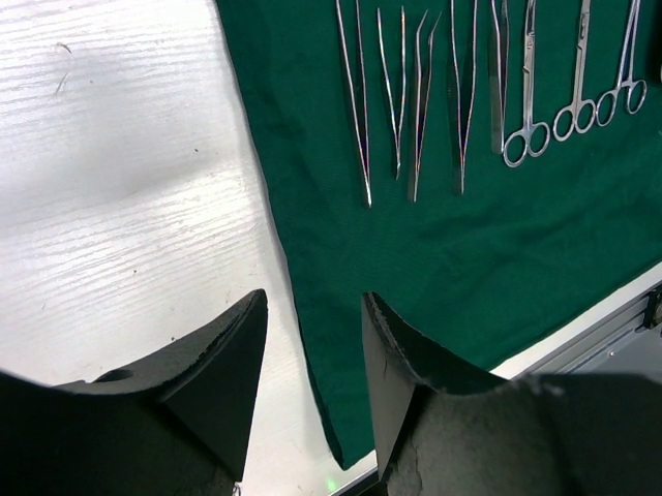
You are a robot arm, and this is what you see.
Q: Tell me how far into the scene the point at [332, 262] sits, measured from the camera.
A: roughly 0.274 m
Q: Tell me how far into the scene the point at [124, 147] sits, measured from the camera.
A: roughly 0.198 m
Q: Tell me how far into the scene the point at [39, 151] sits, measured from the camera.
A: roughly 0.183 m
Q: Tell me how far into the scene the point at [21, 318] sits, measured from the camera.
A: roughly 0.203 m
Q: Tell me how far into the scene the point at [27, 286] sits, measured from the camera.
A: roughly 0.200 m
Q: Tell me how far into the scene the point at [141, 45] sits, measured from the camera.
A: roughly 0.186 m
